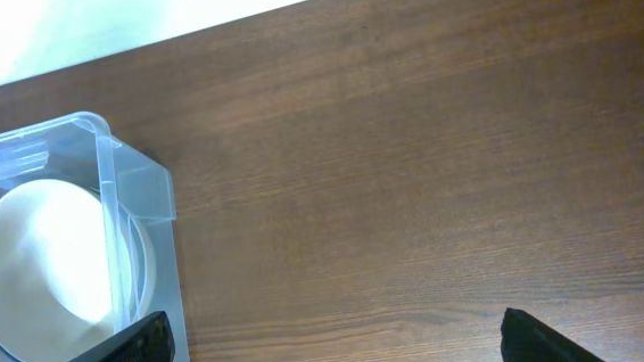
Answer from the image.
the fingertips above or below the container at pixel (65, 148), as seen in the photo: below
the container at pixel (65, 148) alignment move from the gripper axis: 0.28m to the left, then 0.04m down
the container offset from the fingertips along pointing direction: 0.30m
